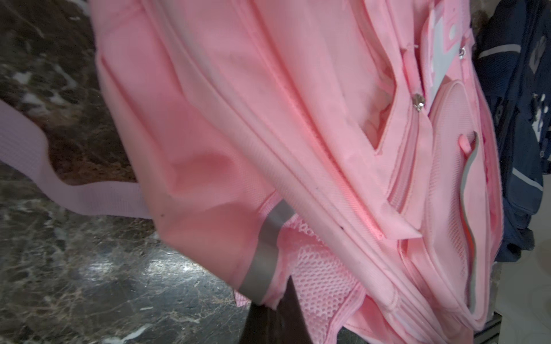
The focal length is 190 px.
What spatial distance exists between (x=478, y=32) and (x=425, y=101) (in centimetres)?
33.9

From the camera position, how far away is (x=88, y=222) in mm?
120

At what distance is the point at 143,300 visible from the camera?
13.6cm

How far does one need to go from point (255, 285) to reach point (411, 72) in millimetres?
191

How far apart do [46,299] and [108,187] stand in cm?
6.9

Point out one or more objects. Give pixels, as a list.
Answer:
- mesh side pocket [322,277]
- grey reflective strip [265,253]

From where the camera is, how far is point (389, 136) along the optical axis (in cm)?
13.2

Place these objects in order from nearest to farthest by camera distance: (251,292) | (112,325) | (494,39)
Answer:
1. (251,292)
2. (112,325)
3. (494,39)

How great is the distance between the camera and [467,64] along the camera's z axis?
229 mm

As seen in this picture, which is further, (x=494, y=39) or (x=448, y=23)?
(x=494, y=39)

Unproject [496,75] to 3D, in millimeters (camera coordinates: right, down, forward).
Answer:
(372, -150, 320)

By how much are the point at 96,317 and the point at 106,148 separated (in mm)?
103

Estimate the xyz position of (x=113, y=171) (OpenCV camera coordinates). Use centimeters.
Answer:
(-10.3, 0.0, 12.4)

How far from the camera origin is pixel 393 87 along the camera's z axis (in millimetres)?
143

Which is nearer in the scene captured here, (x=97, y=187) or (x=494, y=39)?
(x=97, y=187)

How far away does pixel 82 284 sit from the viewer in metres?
0.121

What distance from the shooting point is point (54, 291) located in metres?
0.115

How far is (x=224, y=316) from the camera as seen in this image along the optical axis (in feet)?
0.539
